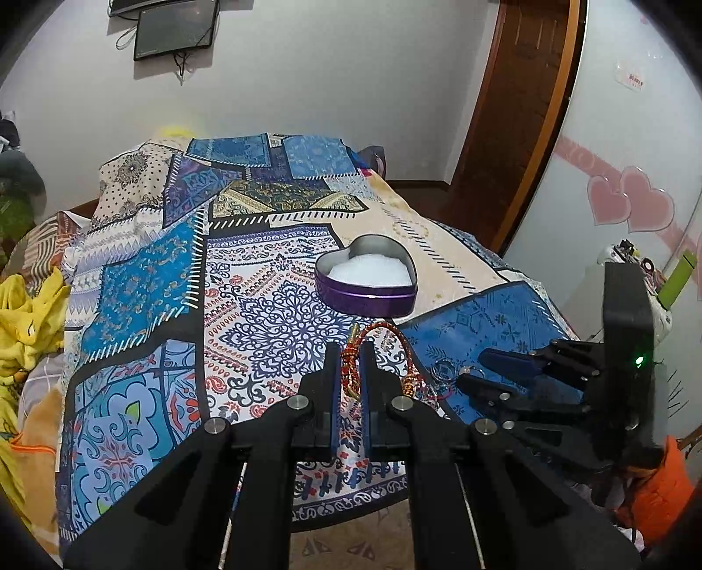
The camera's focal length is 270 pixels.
Along the viewing direction, how far away is the point at [281, 331]?
[1] 40.6 centimetres [2] 71.4 centimetres [3] 23.1 centimetres
Answer: [3] 23.1 centimetres
Measure how far the point at [281, 331] and the point at [479, 368] are from each other.
[1] 11.2 centimetres [2] 17.8 centimetres
Answer: [2] 17.8 centimetres
The point at [125, 280] and the point at [479, 368]: which is further from the camera?
[1] the point at [479, 368] [2] the point at [125, 280]
Answer: [2] the point at [125, 280]
Tell me the distance from the viewpoint to the point at [489, 82].
[1] 215.0 centimetres [2] 142.6 centimetres [3] 324.3 centimetres [4] 489.2 centimetres
Answer: [2] 142.6 centimetres
Is the point at [399, 252] less than 60 centimetres from the camera?
[1] No [2] Yes
Answer: [2] Yes
